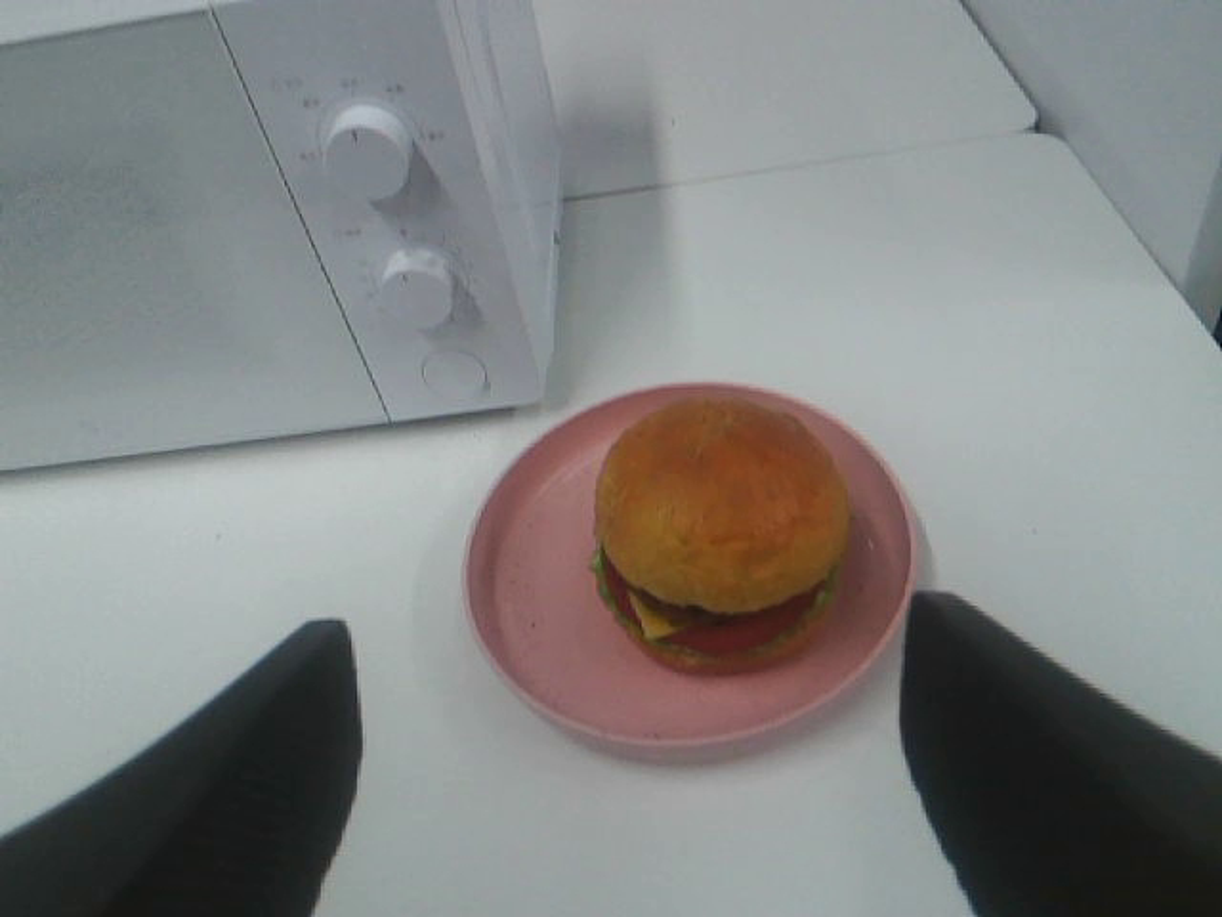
<question>Using pixel coordinates with the origin at the top-left corner, does the burger have a smaller x value than the dials?
(A) yes
(B) no</question>
<answer>B</answer>
<question>Suppose the picture is spun 180°: on which side of the burger does the dials land, right or left?
(A) left
(B) right</question>
<answer>B</answer>
